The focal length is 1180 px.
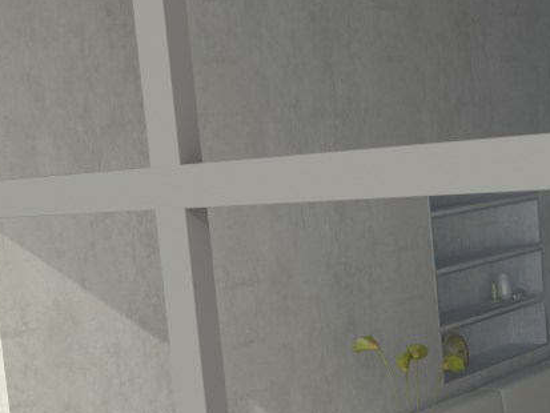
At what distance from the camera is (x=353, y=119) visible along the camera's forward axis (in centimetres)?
470

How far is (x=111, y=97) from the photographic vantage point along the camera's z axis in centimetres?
379

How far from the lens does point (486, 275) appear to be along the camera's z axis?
5.79 metres

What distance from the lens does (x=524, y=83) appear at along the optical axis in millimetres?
5698

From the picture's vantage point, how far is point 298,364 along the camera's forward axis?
14.5 ft

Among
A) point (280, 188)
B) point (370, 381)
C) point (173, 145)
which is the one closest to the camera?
point (280, 188)

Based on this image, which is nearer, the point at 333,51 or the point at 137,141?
the point at 137,141

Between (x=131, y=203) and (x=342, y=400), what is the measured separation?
330cm

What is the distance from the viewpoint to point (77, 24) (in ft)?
12.2

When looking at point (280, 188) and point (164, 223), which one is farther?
point (164, 223)

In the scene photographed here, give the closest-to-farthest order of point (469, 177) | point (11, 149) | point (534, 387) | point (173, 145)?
point (469, 177)
point (173, 145)
point (11, 149)
point (534, 387)

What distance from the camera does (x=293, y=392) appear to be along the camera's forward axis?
438 centimetres

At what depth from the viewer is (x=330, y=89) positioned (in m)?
4.61

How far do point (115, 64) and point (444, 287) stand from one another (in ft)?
7.53

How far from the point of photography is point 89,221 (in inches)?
146

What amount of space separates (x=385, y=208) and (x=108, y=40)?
1523mm

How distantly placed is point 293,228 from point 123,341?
0.91 metres

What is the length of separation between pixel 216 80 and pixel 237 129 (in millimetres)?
192

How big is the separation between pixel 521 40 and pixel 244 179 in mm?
4642

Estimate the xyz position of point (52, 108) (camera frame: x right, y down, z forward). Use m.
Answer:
(-0.67, -0.29, 3.62)

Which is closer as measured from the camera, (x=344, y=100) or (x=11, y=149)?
(x=11, y=149)

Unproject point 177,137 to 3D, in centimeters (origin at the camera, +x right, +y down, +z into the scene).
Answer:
(-11, -8, 134)

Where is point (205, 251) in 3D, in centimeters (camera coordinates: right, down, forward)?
(-8, 5, 137)
